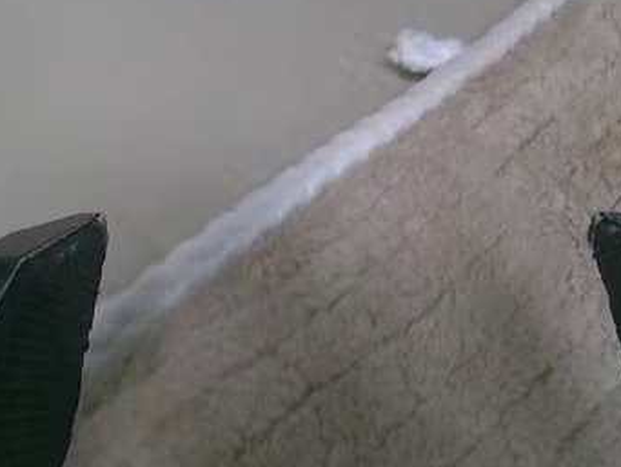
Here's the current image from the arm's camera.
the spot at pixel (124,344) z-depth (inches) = 5
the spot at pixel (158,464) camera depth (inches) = 4
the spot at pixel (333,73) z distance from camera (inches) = 8
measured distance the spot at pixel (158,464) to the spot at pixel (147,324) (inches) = 1
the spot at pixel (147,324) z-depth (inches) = 5
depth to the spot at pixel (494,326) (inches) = 5
